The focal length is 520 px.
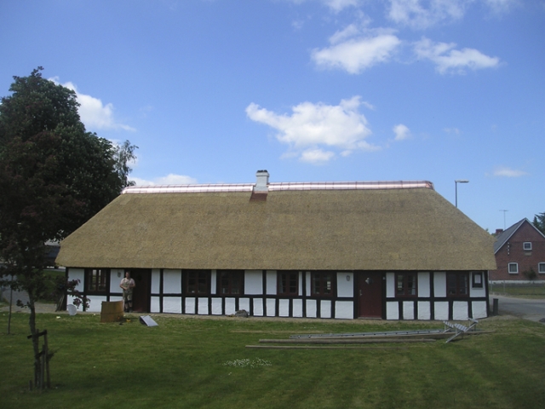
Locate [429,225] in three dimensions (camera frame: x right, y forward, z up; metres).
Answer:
(6.99, 23.12, -0.93)

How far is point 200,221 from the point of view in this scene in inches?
986

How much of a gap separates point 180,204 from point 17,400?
1709 cm

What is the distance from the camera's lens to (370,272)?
21984 mm

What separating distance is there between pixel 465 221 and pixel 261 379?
15122 millimetres

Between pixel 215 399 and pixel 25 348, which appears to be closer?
pixel 215 399

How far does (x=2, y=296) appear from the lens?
29.0 m

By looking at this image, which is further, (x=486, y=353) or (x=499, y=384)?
(x=486, y=353)

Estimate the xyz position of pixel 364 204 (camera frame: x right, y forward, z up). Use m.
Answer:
(4.38, 24.84, 0.02)

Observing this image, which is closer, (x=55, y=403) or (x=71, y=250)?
(x=55, y=403)

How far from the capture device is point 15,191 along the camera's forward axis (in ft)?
34.5

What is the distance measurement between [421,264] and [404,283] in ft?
3.79

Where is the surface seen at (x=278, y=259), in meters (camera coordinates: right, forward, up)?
(0.24, 22.25, -2.35)

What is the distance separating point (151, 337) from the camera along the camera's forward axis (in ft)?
55.0

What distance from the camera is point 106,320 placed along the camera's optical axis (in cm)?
2059

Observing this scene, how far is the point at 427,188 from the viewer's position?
1006 inches

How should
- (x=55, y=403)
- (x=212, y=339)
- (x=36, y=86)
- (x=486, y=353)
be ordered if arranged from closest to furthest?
(x=55, y=403)
(x=486, y=353)
(x=212, y=339)
(x=36, y=86)

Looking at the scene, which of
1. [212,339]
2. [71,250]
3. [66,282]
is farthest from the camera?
[71,250]

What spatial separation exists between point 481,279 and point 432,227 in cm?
297

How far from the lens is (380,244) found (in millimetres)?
22344

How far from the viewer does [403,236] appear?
22.7 m

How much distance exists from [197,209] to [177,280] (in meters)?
4.14

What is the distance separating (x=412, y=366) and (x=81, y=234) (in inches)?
697
